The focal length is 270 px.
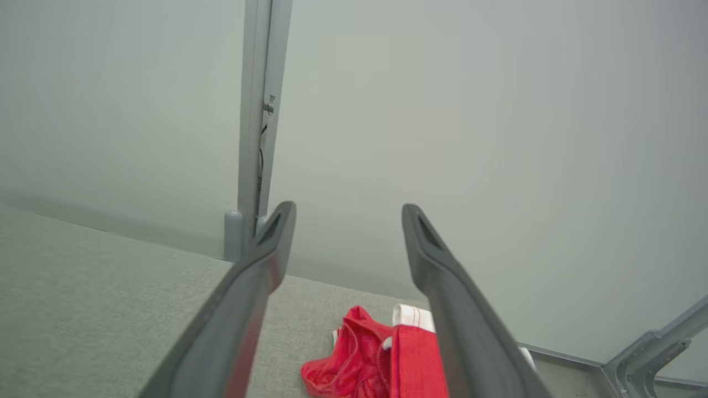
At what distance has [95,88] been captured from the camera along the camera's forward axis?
46.3 cm

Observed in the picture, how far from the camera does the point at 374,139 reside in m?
0.490

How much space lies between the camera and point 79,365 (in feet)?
0.647

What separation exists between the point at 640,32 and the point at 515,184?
0.960 feet

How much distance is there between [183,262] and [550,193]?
63.3cm

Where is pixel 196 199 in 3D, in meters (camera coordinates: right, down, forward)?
(-0.330, 0.007, 0.572)

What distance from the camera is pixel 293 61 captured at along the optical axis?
43.2cm

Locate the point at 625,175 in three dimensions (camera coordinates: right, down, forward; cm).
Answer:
(52.2, -3.9, 49.7)

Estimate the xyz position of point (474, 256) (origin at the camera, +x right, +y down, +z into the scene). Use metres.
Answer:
(0.279, 0.139, 0.616)

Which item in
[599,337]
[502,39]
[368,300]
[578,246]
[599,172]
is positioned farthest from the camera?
[599,337]

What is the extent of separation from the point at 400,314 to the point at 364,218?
350 millimetres

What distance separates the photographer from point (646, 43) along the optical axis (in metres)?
0.387

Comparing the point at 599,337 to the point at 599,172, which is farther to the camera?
the point at 599,337

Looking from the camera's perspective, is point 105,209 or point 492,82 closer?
point 492,82

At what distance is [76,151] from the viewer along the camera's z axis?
0.528m

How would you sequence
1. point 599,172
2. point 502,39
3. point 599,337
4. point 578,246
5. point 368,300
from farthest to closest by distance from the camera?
point 599,337
point 578,246
point 599,172
point 502,39
point 368,300

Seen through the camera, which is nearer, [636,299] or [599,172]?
[599,172]

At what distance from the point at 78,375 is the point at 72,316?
6.1 centimetres

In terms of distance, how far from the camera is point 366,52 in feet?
1.377

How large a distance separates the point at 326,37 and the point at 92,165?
545 mm

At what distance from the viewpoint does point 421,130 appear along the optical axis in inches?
18.79

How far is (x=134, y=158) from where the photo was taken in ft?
1.740

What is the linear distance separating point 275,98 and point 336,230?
0.971 feet
